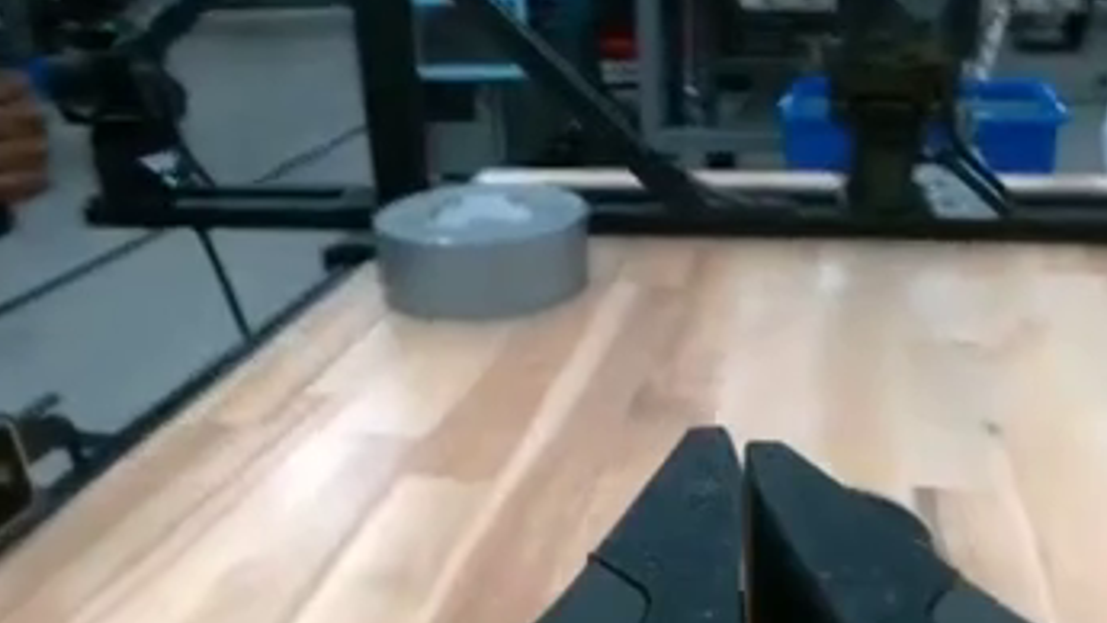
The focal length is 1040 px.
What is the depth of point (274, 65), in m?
5.887
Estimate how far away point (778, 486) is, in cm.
9.2
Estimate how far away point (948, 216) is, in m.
0.723
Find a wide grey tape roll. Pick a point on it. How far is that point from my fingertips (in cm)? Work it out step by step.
Where the fingertips would meet: pixel (744, 478), depth ≈ 10.9 cm
Wide grey tape roll: pixel (486, 245), depth ≈ 61.6 cm
Ahead = object depth - fingertip depth = 61.6 - 10.9 = 50.7 cm
Right of the fingertips ≈ -10.4 cm
Down from the fingertips ≈ -5.2 cm
Straight-line distance = sqrt(ahead^2 + right^2 + down^2) = sqrt(50.7^2 + (-10.4)^2 + (-5.2)^2) = 52.0 cm
